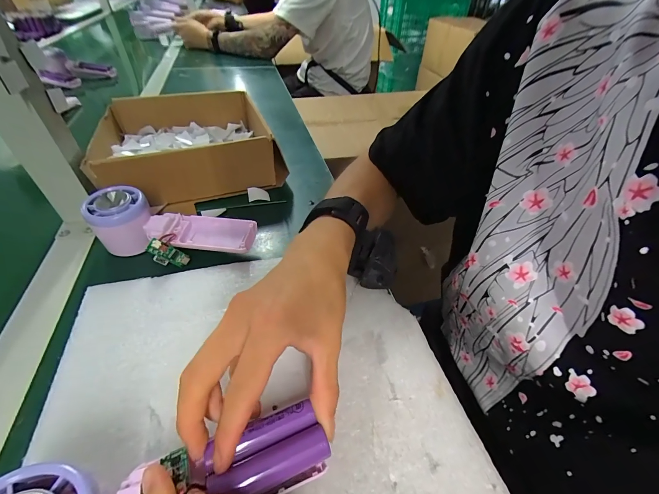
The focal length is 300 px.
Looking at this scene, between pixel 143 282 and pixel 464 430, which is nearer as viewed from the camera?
pixel 464 430

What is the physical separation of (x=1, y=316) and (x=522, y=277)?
1.425 meters

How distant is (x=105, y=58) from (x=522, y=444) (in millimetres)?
2826

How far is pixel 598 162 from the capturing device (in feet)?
0.556

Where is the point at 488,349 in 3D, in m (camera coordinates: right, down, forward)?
(0.144, 0.093, 0.272)

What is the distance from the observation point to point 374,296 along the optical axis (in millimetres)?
285

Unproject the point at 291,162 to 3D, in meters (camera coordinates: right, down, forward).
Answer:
(-0.059, -0.134, 0.472)

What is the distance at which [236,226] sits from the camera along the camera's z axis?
32.5 cm

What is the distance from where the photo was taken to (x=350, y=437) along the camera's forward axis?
0.200m

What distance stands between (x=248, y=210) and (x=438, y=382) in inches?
11.50

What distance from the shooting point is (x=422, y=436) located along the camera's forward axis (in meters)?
0.200

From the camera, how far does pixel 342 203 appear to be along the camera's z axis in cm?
27.1

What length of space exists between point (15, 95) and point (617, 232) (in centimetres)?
46.5

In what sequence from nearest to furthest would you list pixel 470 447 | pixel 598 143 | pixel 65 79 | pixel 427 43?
pixel 598 143 < pixel 470 447 < pixel 65 79 < pixel 427 43

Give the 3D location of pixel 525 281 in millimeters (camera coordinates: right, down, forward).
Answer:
(147, 26, 225)

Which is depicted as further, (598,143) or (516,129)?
(516,129)

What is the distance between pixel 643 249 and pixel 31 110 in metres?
0.474

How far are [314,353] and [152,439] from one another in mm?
123

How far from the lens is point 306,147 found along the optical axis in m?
0.523

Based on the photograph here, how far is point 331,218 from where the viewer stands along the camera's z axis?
0.851 feet

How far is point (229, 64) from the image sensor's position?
894 millimetres

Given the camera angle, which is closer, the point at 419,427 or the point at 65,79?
the point at 419,427

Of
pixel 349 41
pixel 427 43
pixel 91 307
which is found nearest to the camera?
pixel 91 307
